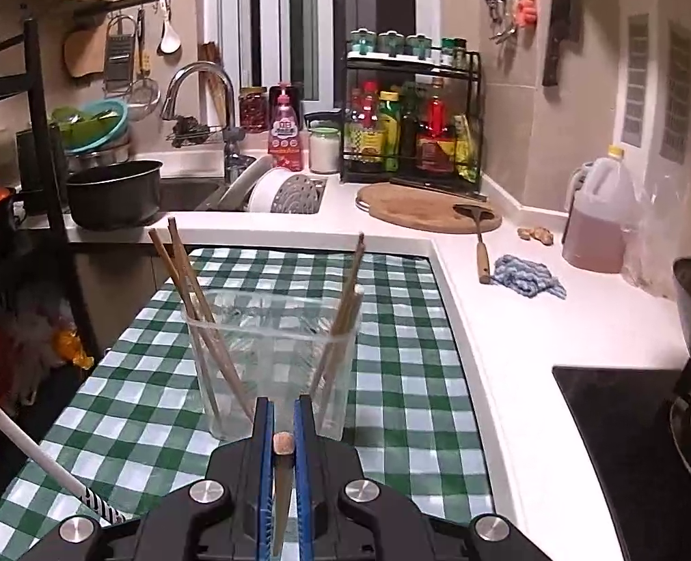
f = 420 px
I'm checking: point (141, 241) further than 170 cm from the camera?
No

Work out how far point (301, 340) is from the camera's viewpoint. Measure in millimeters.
330

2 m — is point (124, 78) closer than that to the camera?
Yes

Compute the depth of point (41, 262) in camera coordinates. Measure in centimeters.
73.7

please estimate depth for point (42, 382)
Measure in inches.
32.4

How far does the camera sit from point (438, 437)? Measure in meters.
0.427

